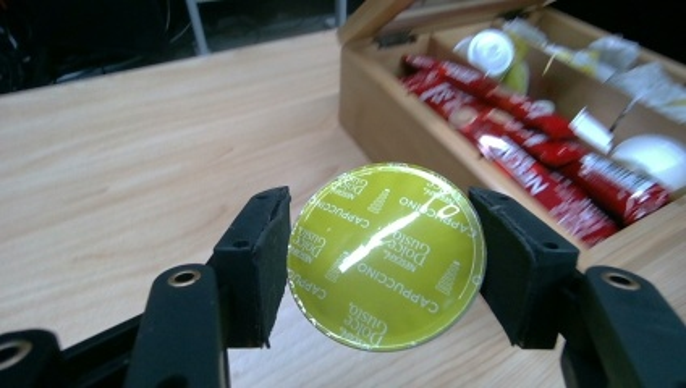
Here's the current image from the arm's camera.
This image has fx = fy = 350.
[request] Is the breadth of the yellow-green cappuccino capsule smaller than 1in? Answer yes or no.
[reply] No
